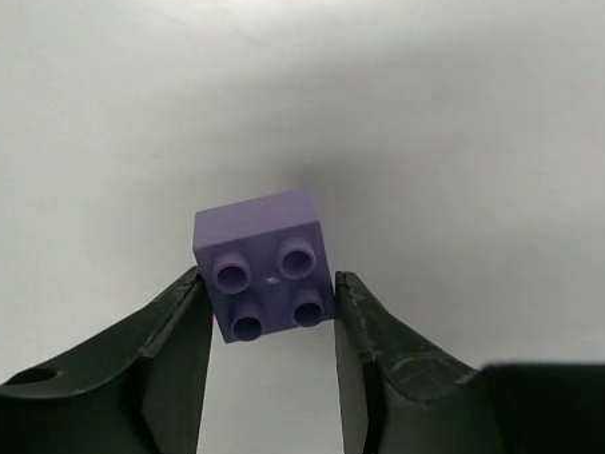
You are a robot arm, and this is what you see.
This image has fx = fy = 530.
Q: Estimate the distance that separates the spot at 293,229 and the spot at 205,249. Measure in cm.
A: 2 cm
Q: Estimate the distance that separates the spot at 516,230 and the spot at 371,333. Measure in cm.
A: 16 cm
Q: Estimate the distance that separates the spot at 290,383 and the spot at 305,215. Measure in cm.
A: 15 cm
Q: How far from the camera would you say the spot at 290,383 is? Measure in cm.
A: 26 cm
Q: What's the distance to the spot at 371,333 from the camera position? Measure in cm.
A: 10 cm
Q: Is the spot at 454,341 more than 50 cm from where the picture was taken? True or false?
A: false
